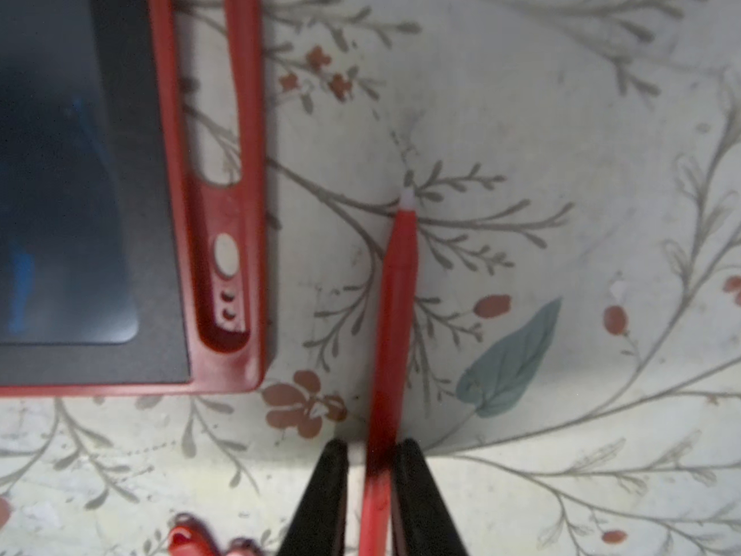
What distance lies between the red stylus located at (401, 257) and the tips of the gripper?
51 millimeters
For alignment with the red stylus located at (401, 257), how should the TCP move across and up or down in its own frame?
5 millimeters right and 50 millimeters up
